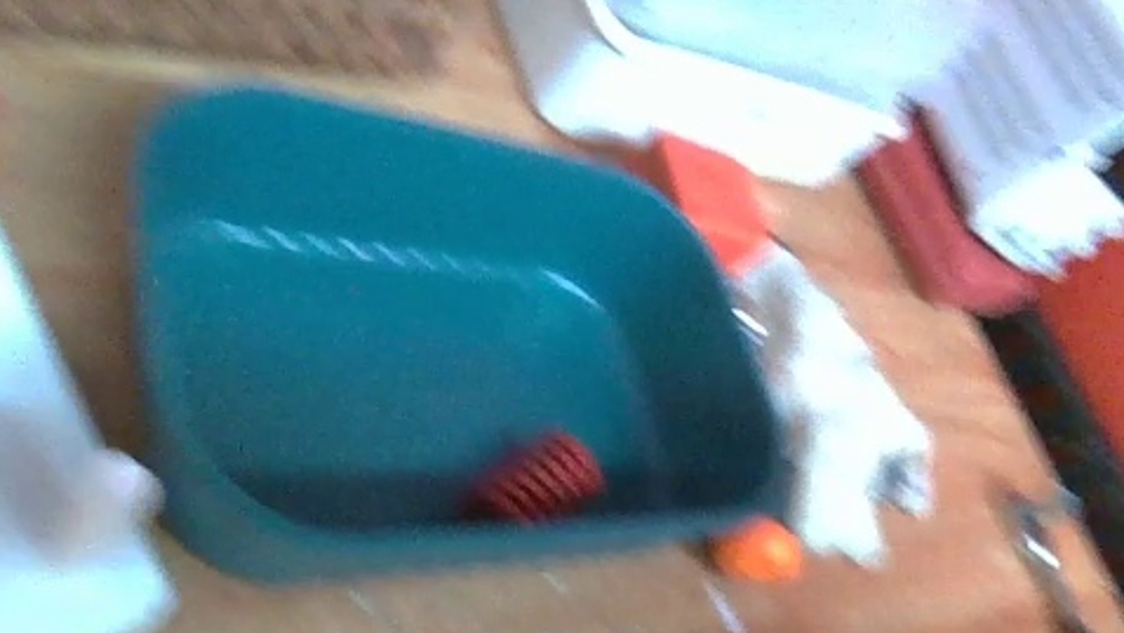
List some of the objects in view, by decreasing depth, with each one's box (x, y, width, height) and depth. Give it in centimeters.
- white crumpled cloth: [738, 247, 196, 320]; 45.9 cm
- red plastic block: [625, 134, 146, 141]; 44.5 cm
- orange ball: [712, 518, 90, 66]; 38.6 cm
- teal plastic bin: [134, 87, 654, 494]; 35.4 cm

